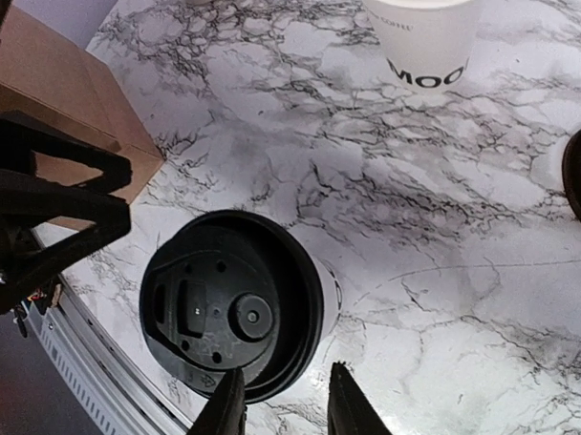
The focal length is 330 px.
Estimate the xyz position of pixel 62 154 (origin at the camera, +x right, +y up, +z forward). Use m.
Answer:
(-0.114, 0.032, 0.136)

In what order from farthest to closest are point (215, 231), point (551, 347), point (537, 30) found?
point (537, 30), point (551, 347), point (215, 231)

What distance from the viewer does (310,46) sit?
28.1cm

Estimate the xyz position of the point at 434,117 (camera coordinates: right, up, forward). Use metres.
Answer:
(0.109, 0.075, 0.227)

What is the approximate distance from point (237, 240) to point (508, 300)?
183 mm

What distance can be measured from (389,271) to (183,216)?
0.614ft

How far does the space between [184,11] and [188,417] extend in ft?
1.564

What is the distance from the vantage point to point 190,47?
34.4cm

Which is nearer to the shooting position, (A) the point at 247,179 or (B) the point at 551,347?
(B) the point at 551,347

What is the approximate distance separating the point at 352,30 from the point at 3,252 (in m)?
0.307

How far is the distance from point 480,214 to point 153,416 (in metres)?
0.342

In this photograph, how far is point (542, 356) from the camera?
166 mm

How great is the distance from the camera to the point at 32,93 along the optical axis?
0.178 m

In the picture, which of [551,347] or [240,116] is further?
[240,116]

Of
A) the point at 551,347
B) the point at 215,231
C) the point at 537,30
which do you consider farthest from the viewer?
the point at 537,30

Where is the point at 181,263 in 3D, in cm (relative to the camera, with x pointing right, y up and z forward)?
(-4.7, -2.0, 13.5)

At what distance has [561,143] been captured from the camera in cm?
18.5

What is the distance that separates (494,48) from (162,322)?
307 millimetres

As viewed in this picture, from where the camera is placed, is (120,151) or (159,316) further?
(120,151)

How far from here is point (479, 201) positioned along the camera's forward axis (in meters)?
0.205

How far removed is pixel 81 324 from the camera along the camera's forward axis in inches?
13.02

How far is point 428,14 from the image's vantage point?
0.136 meters

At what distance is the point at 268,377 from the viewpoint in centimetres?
11.9
